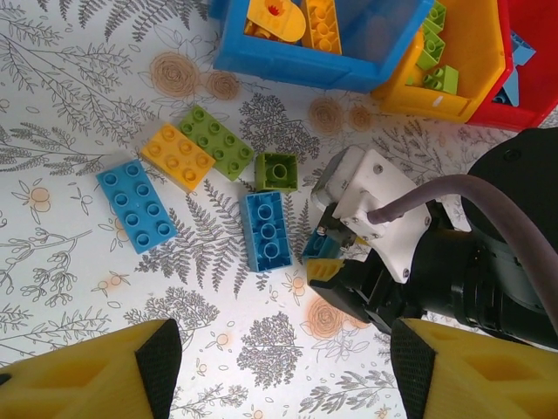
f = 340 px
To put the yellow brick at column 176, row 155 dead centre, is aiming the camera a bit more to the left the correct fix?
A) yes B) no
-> A)
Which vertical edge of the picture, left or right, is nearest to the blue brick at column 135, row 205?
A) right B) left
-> B)
